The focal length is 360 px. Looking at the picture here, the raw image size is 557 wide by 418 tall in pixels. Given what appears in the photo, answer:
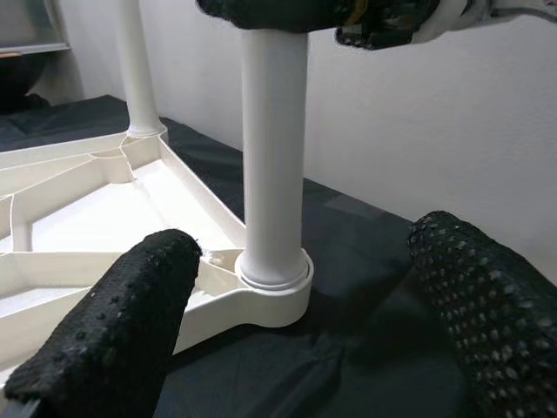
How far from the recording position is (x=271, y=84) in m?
0.217

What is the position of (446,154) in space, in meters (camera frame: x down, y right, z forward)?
(-0.070, 0.216, 0.458)

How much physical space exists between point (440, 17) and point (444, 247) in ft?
0.582

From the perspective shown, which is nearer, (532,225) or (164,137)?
(532,225)

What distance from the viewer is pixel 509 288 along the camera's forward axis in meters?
0.065

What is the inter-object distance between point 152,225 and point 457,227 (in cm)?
37.7

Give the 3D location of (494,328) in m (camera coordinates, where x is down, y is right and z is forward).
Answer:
(0.022, 0.040, 0.066)

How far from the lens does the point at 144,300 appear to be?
0.066 metres

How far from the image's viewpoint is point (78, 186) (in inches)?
18.03

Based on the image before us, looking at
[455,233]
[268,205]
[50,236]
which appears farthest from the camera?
[50,236]

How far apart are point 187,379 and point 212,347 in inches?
1.22

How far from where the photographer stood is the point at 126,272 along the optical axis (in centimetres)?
7.1

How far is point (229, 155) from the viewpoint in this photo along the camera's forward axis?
62.3 centimetres

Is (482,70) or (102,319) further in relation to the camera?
(482,70)

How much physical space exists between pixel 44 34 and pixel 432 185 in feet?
3.176

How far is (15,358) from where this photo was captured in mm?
252

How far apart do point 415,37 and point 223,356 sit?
0.264 m

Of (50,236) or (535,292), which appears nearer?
(535,292)

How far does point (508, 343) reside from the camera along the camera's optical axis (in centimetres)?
6.2

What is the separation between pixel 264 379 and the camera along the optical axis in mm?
267

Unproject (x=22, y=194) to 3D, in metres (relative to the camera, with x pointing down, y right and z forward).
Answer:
(-0.016, -0.292, 0.400)

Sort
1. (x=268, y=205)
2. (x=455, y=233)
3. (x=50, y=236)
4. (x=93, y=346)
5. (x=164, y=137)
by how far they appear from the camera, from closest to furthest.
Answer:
(x=93, y=346) < (x=455, y=233) < (x=268, y=205) < (x=50, y=236) < (x=164, y=137)

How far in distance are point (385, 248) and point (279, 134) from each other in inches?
9.41
